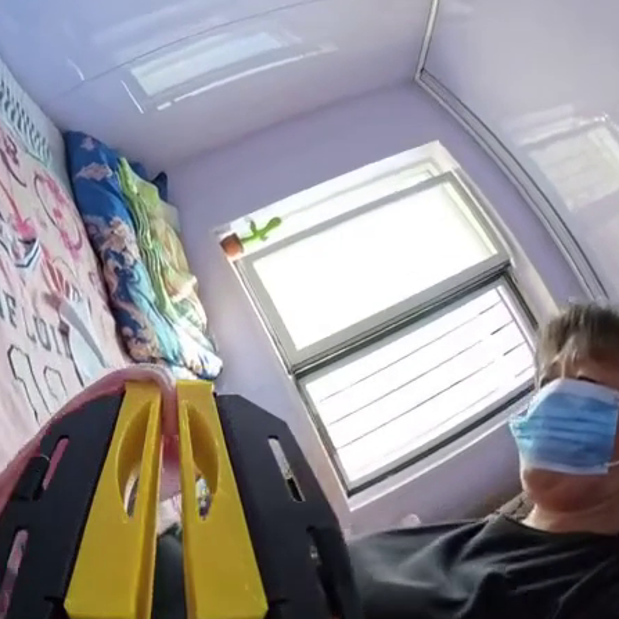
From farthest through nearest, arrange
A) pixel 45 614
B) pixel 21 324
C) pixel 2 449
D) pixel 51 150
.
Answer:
pixel 51 150 → pixel 21 324 → pixel 2 449 → pixel 45 614

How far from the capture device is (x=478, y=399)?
244.9 centimetres

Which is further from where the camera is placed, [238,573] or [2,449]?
[2,449]

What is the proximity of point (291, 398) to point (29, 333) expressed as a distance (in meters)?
1.58

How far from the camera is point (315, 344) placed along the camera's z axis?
2.21 m

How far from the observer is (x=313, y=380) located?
2.32m

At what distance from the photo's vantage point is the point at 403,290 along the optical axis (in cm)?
241.0

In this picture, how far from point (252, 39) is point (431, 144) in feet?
4.63

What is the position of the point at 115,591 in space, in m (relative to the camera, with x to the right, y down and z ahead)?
(-0.031, 0.050, 0.050)

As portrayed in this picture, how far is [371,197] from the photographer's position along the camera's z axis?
2636 mm

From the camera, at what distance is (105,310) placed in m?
1.16

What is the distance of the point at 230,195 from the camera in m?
2.39

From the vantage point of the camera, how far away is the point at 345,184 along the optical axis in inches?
103.00

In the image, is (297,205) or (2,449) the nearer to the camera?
(2,449)

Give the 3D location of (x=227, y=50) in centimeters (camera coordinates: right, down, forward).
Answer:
(-33.6, -145.1, 193.1)

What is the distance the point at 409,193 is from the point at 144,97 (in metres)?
1.74

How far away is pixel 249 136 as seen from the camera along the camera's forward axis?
257.7 centimetres

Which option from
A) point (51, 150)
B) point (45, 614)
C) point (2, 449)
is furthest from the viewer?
point (51, 150)

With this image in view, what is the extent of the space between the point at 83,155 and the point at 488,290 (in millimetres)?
2573

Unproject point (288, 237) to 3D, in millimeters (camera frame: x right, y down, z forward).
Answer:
(-114, -439, 2411)

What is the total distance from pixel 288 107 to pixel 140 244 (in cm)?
163.4

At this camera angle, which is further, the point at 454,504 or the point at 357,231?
the point at 357,231

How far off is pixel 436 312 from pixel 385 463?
3.220 feet
